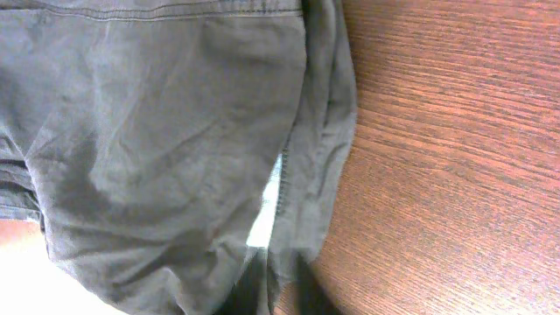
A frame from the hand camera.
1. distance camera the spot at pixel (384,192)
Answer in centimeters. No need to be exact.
Around 17 centimetres
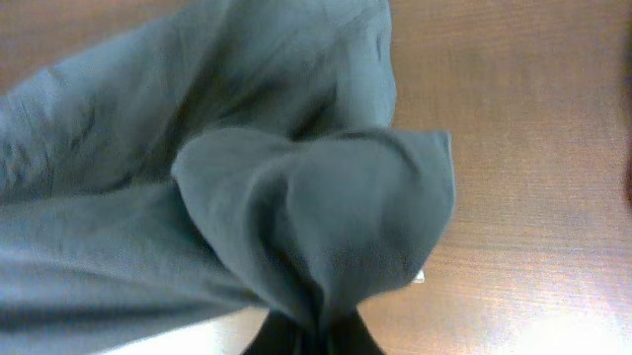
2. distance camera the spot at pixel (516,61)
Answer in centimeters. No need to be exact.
Around 25 centimetres
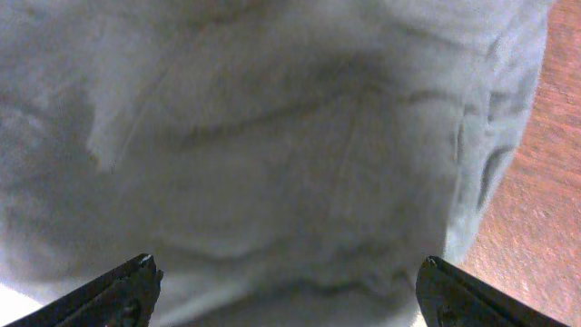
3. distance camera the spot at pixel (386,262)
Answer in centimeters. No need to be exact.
Around 16 centimetres
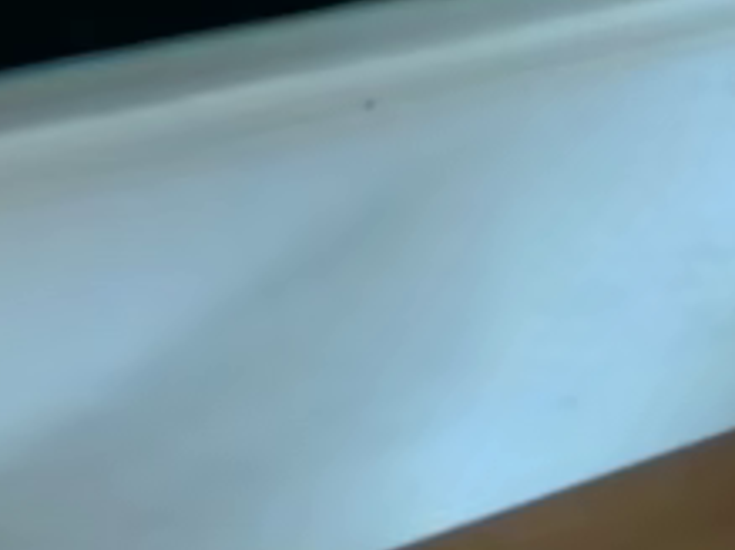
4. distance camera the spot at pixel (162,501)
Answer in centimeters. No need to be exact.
Around 63 centimetres
